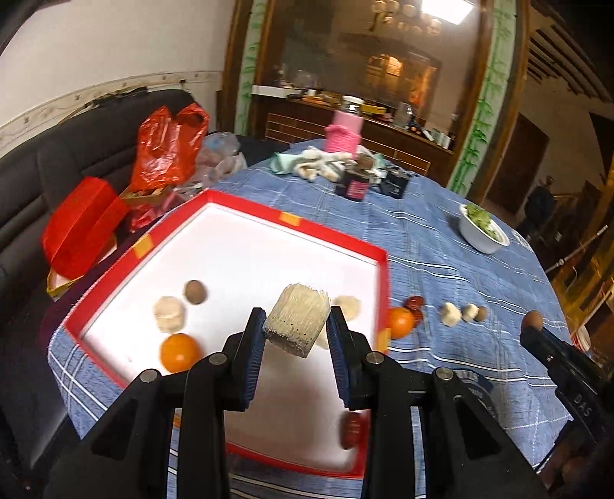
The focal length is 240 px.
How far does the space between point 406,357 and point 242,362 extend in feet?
0.653

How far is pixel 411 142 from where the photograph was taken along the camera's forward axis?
1.048 meters

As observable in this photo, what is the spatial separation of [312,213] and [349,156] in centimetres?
19.6

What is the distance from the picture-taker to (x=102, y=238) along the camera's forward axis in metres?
0.560

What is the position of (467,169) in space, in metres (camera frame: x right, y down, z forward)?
(1.047, -0.504, 1.101)

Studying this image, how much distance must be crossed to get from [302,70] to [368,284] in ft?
4.925

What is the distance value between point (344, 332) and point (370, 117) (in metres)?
1.310

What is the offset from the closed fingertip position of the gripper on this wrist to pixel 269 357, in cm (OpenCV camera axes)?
(-2.2, 5.4, 5.5)

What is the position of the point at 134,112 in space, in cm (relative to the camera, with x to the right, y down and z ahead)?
(-77.8, -67.0, 79.5)

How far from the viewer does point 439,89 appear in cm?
93.6

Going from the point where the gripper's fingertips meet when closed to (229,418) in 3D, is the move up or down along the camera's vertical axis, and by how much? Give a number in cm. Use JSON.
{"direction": "down", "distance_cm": 8.9}

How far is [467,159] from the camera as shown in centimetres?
106.7

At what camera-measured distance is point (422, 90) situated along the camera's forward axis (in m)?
0.979

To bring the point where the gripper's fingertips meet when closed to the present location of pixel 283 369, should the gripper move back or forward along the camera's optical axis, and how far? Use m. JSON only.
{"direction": "forward", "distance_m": 0.049}

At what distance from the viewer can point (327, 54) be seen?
42.10 inches

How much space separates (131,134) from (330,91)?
1.143 metres

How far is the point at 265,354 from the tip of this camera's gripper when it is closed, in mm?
81

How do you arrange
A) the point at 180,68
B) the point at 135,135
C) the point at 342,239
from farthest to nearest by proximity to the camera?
the point at 180,68 > the point at 135,135 > the point at 342,239

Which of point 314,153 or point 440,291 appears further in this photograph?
point 314,153

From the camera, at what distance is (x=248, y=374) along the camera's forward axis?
2.91 inches

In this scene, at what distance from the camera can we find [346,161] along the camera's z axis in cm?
47.6

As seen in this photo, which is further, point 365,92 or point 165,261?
point 365,92

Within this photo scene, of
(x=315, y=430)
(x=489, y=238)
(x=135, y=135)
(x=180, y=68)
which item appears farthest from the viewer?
(x=180, y=68)

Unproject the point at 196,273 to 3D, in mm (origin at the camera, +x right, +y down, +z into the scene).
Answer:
(-104, 23, 233)

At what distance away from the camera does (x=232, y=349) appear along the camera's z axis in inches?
3.37

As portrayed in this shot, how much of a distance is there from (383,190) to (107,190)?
758 mm

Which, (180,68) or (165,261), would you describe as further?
(180,68)
